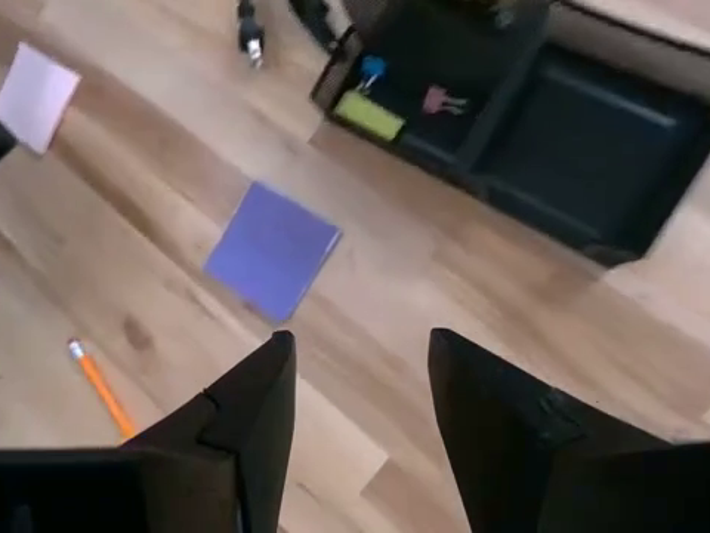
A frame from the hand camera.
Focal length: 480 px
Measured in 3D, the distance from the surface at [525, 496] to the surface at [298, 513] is 29.3cm.
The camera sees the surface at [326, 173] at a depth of 33.7cm.
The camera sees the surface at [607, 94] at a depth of 29.6cm.
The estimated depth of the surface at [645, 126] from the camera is 29.0cm.
